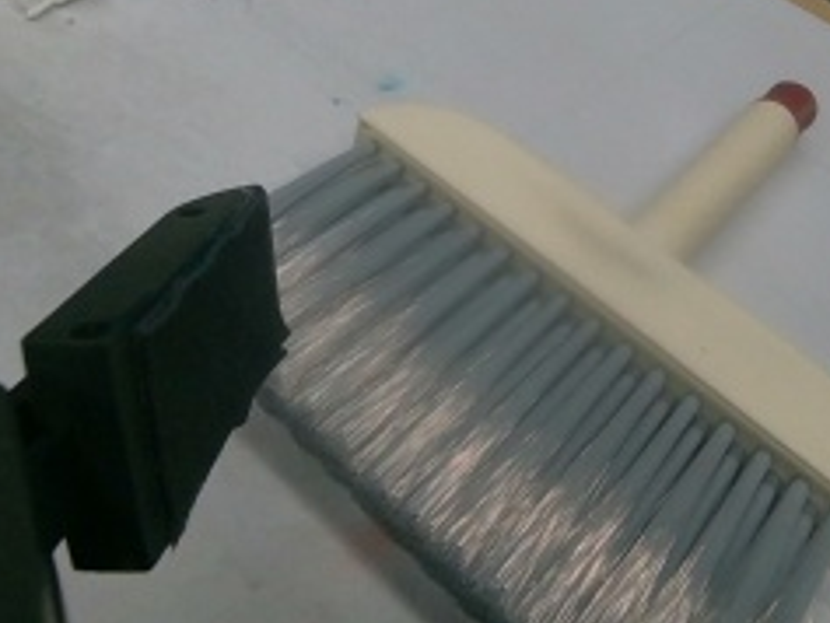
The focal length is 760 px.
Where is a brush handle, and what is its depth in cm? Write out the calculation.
Position in the image: (688, 215)
Endpoints: (708, 146), (752, 190)
Span in pixels = √((752 − 708)² + (190 − 146)²) = 62 px
Physical span ≈ 2.1 cm
Distance = focal length × physical span ÷ span in pixels = 760 × 2.1 ÷ 62 = 25.7 cm
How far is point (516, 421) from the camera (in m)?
0.16
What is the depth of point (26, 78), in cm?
21.0
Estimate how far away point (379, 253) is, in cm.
18.4
